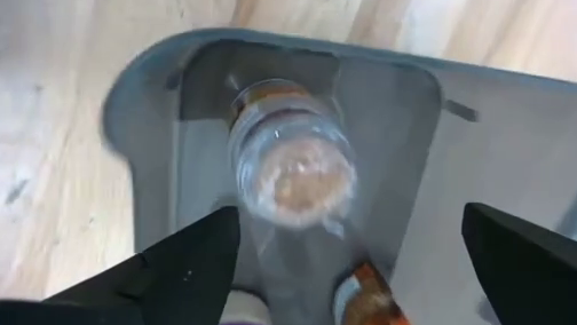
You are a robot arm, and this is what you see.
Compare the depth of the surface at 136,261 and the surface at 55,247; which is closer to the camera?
The surface at 136,261.
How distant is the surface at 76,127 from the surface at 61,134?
0.6 centimeters.
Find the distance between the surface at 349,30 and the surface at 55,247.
15.8 centimeters.
